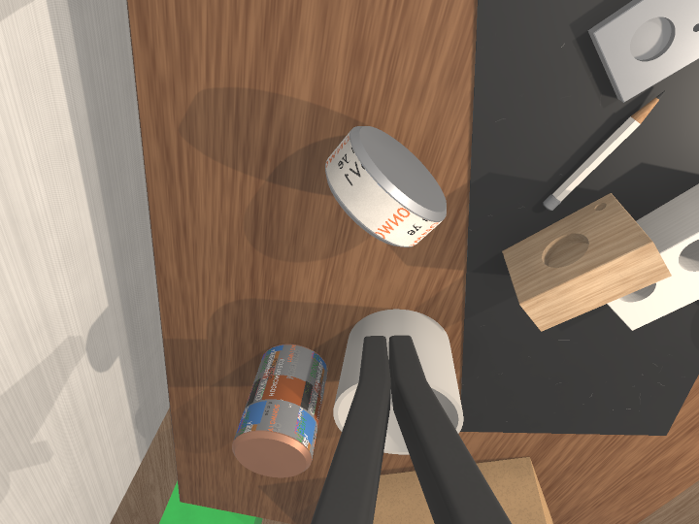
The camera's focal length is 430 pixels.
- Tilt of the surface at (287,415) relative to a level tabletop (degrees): 90 degrees
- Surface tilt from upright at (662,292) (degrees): 90 degrees
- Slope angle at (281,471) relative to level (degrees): 0 degrees
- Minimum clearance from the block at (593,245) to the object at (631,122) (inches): 0.6 inches
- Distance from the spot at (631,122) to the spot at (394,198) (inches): 6.8 inches
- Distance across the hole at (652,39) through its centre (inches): 0.9 inches
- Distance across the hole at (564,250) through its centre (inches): 1.3 inches
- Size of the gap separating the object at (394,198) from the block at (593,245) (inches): 3.2 inches
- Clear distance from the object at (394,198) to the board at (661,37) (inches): 4.9 inches
